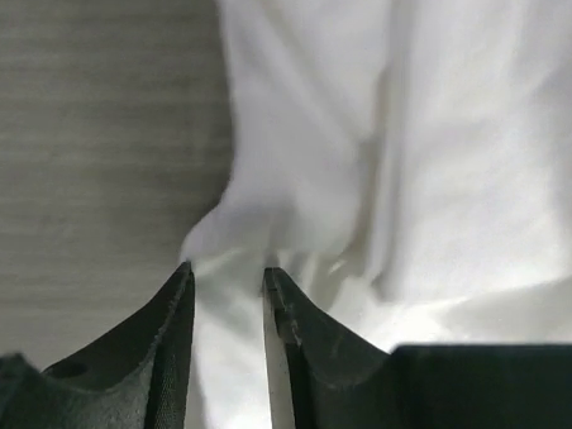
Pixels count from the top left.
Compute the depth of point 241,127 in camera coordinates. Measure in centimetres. 12.7 cm
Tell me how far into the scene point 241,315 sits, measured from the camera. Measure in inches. 6.2 in
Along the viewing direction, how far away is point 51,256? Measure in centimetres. 14.9 cm
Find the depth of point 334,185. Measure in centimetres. 13.6 cm
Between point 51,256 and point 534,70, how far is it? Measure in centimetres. 14.3 cm
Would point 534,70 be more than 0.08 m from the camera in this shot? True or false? true
